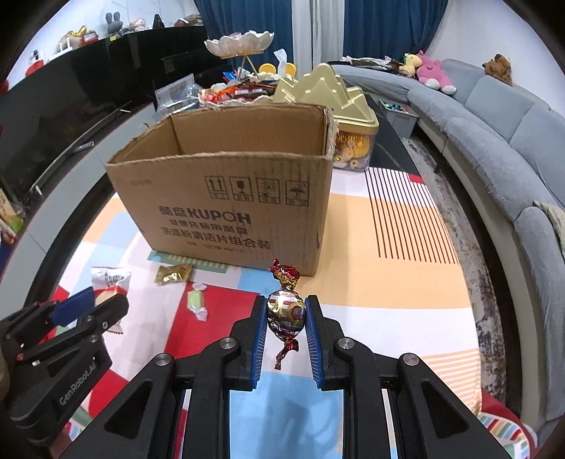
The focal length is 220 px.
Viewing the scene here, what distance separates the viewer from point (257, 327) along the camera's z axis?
0.085 m

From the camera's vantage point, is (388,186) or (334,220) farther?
(388,186)

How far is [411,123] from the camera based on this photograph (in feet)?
3.979

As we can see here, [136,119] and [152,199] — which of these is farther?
[136,119]

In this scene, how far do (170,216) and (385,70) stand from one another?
214.8cm

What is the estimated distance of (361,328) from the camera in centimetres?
20.7

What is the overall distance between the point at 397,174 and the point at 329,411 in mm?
397

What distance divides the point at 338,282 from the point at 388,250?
0.086m

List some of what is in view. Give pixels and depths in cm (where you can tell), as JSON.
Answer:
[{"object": "open brown cardboard box", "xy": [230, 198], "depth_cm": 16.7}, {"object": "gold-wrapped candy", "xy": [175, 274], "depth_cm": 24.3}, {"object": "gold mountain-lidded tin", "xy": [339, 106], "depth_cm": 29.5}, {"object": "pale green candy", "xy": [196, 300], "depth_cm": 22.2}, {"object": "round foil-wrapped candy", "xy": [285, 313], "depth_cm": 10.5}, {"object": "grey sofa", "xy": [494, 134]}]

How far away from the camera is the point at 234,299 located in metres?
0.233

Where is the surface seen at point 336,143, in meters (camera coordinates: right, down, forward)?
(0.087, -0.172, 0.338)

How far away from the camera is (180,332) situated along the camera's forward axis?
0.208 meters

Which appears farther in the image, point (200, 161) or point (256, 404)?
point (256, 404)

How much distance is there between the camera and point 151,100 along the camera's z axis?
3.926 ft

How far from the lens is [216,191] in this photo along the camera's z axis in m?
0.164

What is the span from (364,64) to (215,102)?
1.735 metres

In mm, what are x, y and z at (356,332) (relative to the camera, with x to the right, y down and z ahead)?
(74, 92, 205)

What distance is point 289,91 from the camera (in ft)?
1.017
